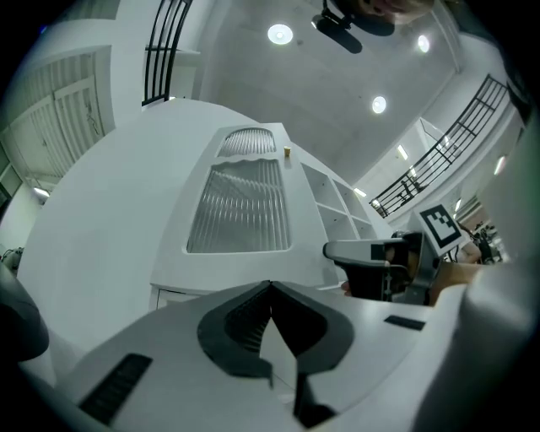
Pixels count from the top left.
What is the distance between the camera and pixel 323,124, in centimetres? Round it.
Around 368 centimetres.
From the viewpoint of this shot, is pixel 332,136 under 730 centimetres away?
yes
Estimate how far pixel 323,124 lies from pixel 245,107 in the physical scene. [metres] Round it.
It's about 2.71 metres.
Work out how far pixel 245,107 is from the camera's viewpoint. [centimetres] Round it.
About 335 centimetres from the camera.
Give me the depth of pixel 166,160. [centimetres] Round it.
Looks like 58 centimetres.
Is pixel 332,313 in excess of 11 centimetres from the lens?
no
